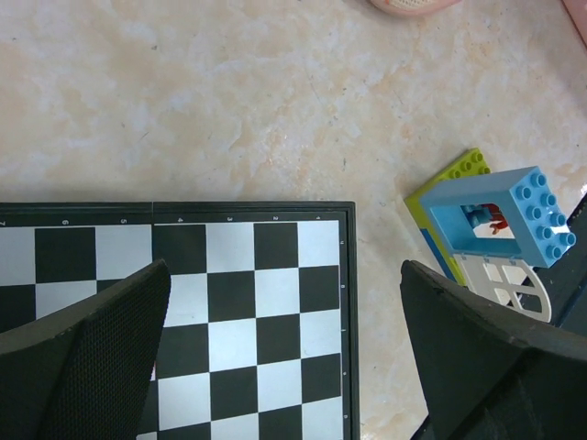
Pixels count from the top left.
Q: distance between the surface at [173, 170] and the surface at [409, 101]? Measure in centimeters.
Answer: Approx. 22.6 cm
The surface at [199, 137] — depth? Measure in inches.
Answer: Approx. 12.0 in
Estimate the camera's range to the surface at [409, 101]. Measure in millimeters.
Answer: Approx. 374 mm
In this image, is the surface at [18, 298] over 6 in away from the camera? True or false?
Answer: True
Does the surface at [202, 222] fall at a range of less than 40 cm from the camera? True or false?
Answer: True
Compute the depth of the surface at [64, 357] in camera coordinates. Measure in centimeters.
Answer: Approx. 7.7 cm
